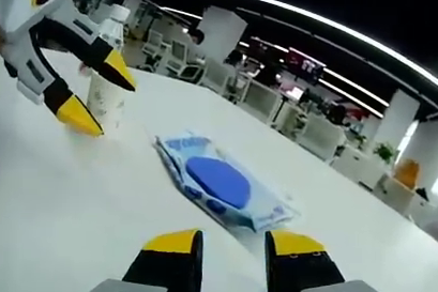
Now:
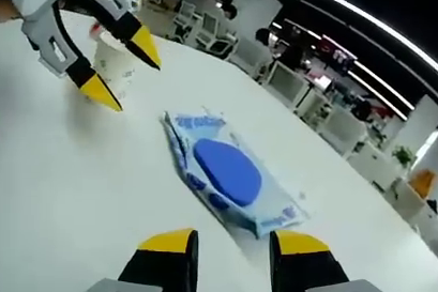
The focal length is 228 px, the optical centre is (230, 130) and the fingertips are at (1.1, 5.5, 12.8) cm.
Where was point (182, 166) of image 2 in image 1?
[179, 181]
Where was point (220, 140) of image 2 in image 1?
[208, 156]
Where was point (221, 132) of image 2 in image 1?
[207, 149]
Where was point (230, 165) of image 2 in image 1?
[221, 176]
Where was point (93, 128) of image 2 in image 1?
[94, 156]
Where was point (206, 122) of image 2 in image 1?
[192, 142]
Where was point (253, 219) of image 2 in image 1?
[249, 216]
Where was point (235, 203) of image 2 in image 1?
[231, 206]
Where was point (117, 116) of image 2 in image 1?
[112, 143]
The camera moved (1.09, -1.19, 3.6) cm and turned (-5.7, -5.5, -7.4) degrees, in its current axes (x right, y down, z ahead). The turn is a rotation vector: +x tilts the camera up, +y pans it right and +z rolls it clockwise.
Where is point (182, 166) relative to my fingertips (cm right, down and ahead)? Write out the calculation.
Same point in image 1: (179, 181)
Lens distortion: too large to triangulate
Depth: about 25.2 cm
Right of the camera = (x - centre x) * depth / focal length = (182 - 230) * 25.2 / 228 = -5.3 cm
Down from the camera = (y - centre y) * depth / focal length = (166 - 130) * 25.2 / 228 = 4.0 cm
Offset = (right, down, depth) - fingertips = (-5.3, 4.0, 25.2) - (1.1, 5.5, 12.8) = (-6.4, -1.5, 12.4) cm
If I closed now, would that point be between the fingertips? no
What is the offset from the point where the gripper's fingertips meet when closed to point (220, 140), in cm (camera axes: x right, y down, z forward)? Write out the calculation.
Same point in image 1: (208, 156)
Lens distortion: small
With the camera's turn undone = (208, 156) rotated by (5.7, 5.5, 7.4) degrees = (228, 132)
Parallax in x = 228 - 220 = 8 px, too small to triangulate
Depth: about 33.5 cm
Right of the camera = (x - centre x) * depth / focal length = (220 - 230) * 33.5 / 228 = -1.5 cm
Down from the camera = (y - centre y) * depth / focal length = (140 - 130) * 33.5 / 228 = 1.5 cm
Offset = (right, down, depth) - fingertips = (-1.5, 1.5, 33.5) - (1.1, 5.5, 12.8) = (-2.6, -4.0, 20.7) cm
If I closed now, would that point be between the fingertips? no
